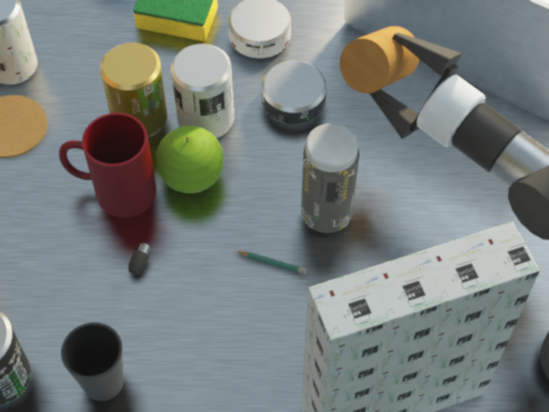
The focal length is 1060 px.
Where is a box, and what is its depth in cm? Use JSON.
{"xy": [416, 326], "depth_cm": 94.3}
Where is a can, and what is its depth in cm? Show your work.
Location: (259, 27)
Edge pixels: (228, 29), (290, 29)
Span in the image = 290 - 228 = 62 px
Real span ≈ 8.3 cm
Depth = focal length * real span / span in the image = 1060 * 8.3 / 62 = 141.9 cm
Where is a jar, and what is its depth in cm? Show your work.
Location: (328, 178)
Edge pixels: (302, 177), (356, 179)
Span in the image = sqrt((356 - 302)^2 + (179 - 177)^2) = 54 px
Real span ≈ 6.2 cm
Depth = focal length * real span / span in the image = 1060 * 6.2 / 54 = 121.7 cm
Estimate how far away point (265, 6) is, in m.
1.442
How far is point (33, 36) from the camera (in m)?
1.460
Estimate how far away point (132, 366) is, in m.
1.204
